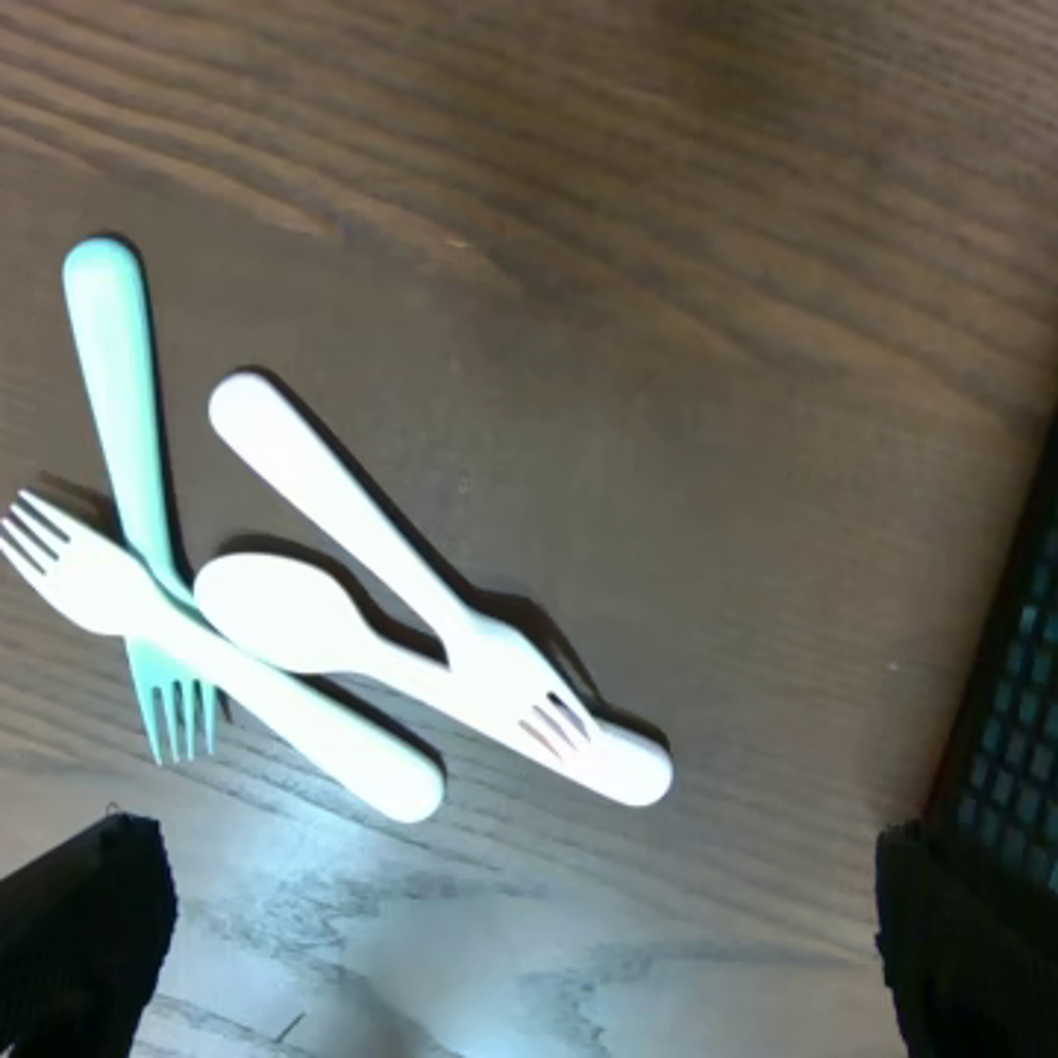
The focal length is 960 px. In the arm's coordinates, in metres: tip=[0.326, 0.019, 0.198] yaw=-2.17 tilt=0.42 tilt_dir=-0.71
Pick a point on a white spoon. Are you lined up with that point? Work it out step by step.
White spoon: at (280, 606)
Going straight down, the gripper lands at: (477, 617)
Gap right in the picture ≈ -0.060 m
Gap up in the picture ≈ 0.003 m
Picture right, in the arm's axes = (cos(yaw), sin(yaw)) = (cos(-2.17), sin(-2.17)) = (-0.564, -0.826)
Picture up, in the arm's axes = (-sin(yaw), cos(yaw)) = (0.826, -0.564)
Move = gap right × picture right + gap up × picture up = -0.060 × (-0.564, -0.826) + 0.003 × (0.826, -0.564) = (0.036, 0.048) m
New position = tip + move = (0.326, 0.019) + (0.036, 0.048) = (0.362, 0.067) m
Distance to move = √(0.036² + 0.048²) = 0.060 m
Lined up (within 0.02 m)? 0.060 ≥ 0.02, so no
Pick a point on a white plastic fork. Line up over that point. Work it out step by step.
White plastic fork: at (509, 677)
Going straight down, the gripper lands at: (477, 617)
Gap right in the picture ≈ 0.010 m
Gap up in the picture ≈ -0.018 m
Picture right, in the arm's axes = (cos(yaw), sin(yaw)) = (cos(-2.17), sin(-2.17)) = (-0.564, -0.826)
Picture up, in the arm's axes = (-sin(yaw), cos(yaw)) = (0.826, -0.564)
Move = gap right × picture right + gap up × picture up = 0.010 × (-0.564, -0.826) + (-0.018) × (0.826, -0.564) = (-0.021, 0.002) m
New position = tip + move = (0.326, 0.019) + (-0.021, 0.002) = (0.305, 0.021) m
Distance to move = √((-0.021)² + 0.002²) = 0.021 m
Lined up before the move (within 0.02 m)? 0.021 ≥ 0.02, so no
